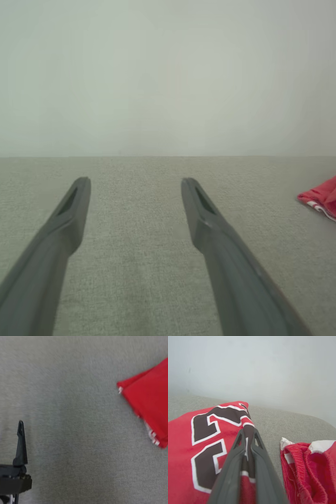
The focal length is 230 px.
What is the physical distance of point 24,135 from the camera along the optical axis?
46.5 centimetres

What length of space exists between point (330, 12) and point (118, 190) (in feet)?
2.112

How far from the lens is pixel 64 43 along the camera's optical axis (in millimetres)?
418

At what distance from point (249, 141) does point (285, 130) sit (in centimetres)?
10.9

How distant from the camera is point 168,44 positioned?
0.485 m

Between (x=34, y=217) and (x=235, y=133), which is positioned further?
(x=235, y=133)

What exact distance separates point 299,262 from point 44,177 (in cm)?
29.7

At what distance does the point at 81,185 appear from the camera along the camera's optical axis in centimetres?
9.5

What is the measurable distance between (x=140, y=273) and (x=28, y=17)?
0.477 metres

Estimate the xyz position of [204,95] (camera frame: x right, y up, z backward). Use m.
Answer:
(0.084, 0.172, -0.565)

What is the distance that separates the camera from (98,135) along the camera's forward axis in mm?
523

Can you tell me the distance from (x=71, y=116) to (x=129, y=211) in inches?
13.37

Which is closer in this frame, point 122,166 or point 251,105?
point 122,166

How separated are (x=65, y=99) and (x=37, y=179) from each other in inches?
10.28

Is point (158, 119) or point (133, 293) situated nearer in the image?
point (133, 293)

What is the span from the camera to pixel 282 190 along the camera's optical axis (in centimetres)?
34.5

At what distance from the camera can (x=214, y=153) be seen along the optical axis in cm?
65.1

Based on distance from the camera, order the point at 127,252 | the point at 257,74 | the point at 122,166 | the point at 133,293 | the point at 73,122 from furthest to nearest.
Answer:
1. the point at 257,74
2. the point at 73,122
3. the point at 122,166
4. the point at 127,252
5. the point at 133,293

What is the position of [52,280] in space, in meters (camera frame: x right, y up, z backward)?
(-0.034, -0.034, -0.061)

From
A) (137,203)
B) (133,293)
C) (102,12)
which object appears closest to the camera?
(133,293)

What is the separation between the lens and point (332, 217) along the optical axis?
0.298 metres

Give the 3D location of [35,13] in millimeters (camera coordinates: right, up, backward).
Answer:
(-240, 285, -381)

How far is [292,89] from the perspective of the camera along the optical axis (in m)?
0.632
